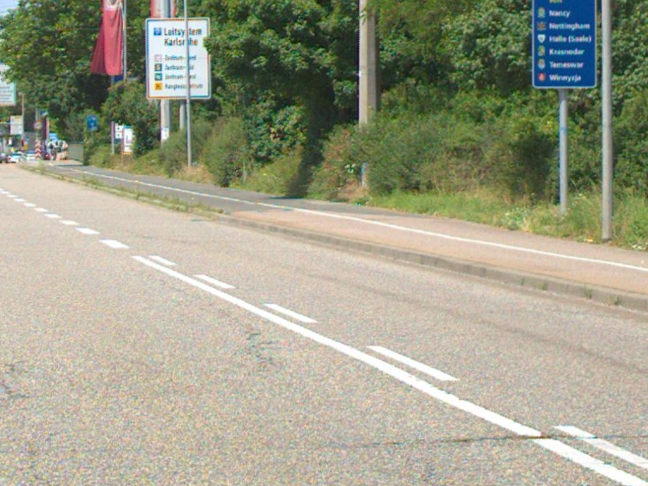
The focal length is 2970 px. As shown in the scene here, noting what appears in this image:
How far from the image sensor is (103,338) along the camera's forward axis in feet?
73.7

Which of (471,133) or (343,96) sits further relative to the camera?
(343,96)

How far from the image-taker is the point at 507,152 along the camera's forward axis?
57.8m

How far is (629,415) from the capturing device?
1631 centimetres

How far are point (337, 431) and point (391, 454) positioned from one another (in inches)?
37.1

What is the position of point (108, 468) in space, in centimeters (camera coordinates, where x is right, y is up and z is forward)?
(-98, -102, 1360)

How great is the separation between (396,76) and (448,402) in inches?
1885

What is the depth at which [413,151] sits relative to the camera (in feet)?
199

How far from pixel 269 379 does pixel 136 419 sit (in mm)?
2651

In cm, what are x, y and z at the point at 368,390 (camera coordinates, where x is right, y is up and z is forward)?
(27, -88, 1792)

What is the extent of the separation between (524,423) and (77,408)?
2606 mm

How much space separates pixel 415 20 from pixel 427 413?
1810 inches

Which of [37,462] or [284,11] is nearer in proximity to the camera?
[37,462]

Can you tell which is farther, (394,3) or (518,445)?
(394,3)

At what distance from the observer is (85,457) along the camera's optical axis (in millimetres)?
14047

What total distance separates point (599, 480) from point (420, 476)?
79cm

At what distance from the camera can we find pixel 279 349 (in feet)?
69.9

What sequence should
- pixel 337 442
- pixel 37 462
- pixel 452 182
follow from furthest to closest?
pixel 452 182 > pixel 337 442 > pixel 37 462

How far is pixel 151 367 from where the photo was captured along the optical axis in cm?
1951

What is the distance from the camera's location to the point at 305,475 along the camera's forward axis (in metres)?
13.4

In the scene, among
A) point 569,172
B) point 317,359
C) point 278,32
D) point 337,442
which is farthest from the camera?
point 278,32

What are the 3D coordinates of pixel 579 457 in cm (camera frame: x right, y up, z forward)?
(121, -101, 1418)

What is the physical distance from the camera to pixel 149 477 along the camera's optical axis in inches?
519
